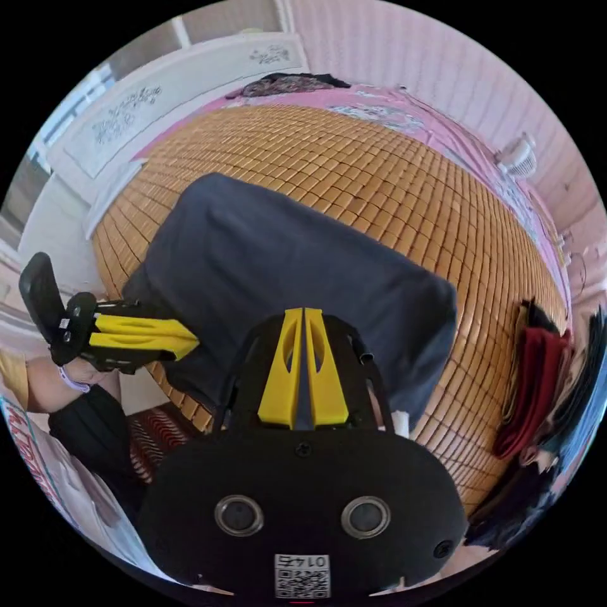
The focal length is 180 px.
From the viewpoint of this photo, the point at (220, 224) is 32.8cm away.
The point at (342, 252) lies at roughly 30.2cm from the camera.
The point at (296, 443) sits 4.6cm from the camera.
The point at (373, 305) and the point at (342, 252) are 10.8cm apart.
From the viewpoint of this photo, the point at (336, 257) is 29.9cm away.
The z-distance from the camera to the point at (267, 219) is 32.6cm.
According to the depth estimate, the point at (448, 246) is 30.0cm from the camera.
